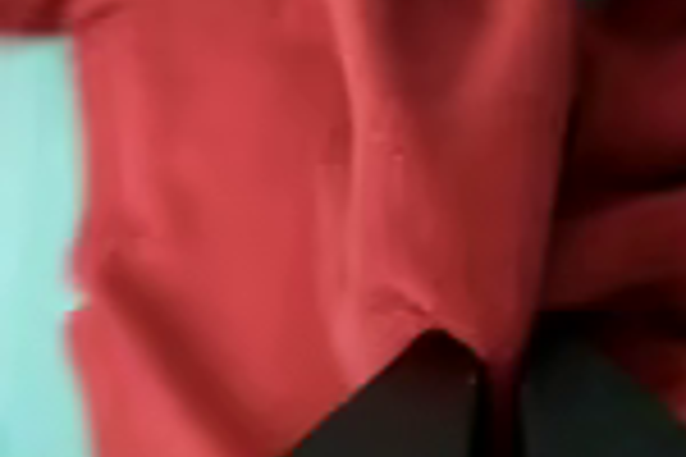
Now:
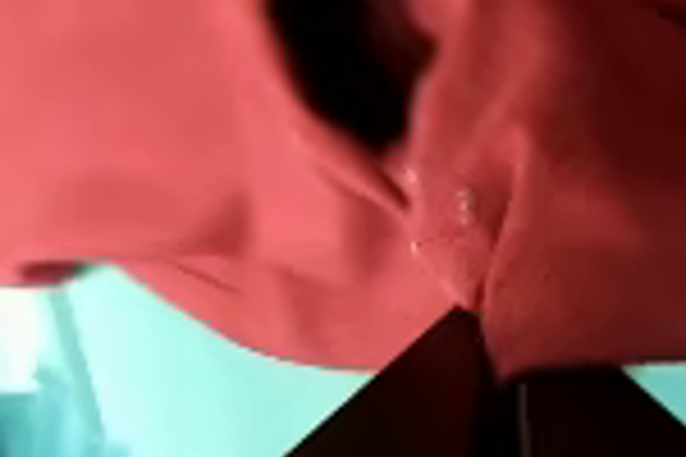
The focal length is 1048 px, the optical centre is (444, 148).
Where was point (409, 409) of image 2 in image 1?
on the gripper
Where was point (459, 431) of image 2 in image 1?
on the gripper
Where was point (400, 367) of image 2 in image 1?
on the gripper
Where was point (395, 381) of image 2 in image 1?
on the gripper
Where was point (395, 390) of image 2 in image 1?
on the gripper
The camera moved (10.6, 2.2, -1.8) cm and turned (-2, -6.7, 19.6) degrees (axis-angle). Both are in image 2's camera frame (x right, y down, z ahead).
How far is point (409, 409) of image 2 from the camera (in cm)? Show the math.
In image 1: it moves with the camera, so can't triangulate
Estimated depth ≈ 11.9 cm
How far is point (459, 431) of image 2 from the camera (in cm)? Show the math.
In image 1: it moves with the camera, so can't triangulate
Estimated depth ≈ 11.8 cm
